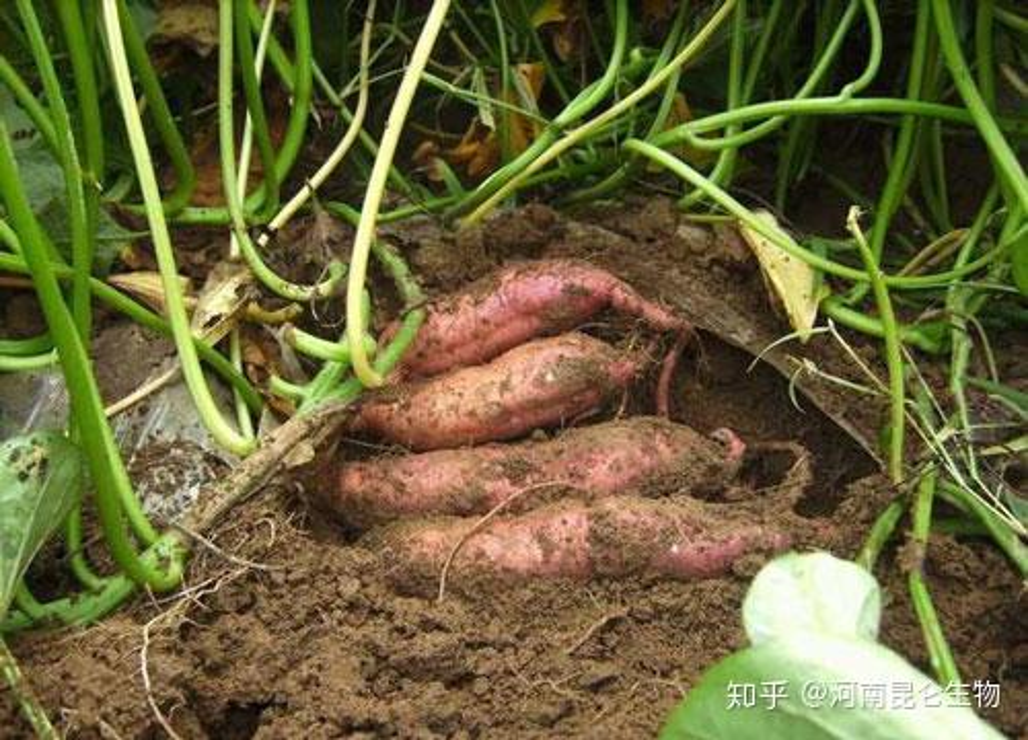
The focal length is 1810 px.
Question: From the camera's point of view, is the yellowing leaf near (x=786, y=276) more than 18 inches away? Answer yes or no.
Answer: yes

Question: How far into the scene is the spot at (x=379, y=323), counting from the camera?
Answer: Roughly 34.6 inches from the viewpoint.

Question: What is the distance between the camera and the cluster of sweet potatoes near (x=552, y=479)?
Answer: It's roughly 32.0 inches from the lens.

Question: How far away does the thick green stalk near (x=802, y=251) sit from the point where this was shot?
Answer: Somewhere near 32.5 inches.

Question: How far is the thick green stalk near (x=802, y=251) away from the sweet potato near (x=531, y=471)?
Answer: Somewhere around 6.3 inches.

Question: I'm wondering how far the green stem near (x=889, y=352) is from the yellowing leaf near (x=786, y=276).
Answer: 3.4 inches

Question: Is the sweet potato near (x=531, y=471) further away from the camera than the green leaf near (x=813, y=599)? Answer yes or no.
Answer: yes

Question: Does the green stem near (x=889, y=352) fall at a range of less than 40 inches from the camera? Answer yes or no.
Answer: yes

